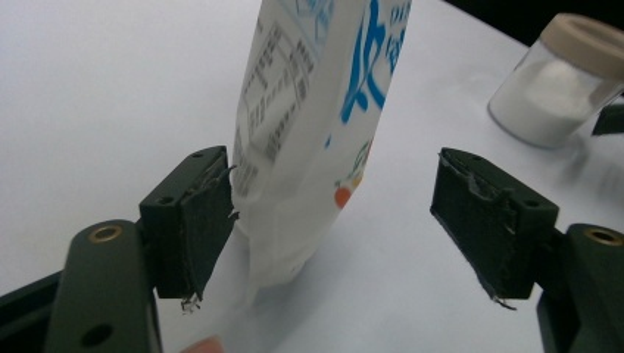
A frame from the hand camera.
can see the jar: yes
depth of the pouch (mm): 99
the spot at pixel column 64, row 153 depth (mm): 176
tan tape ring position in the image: no tan tape ring in view
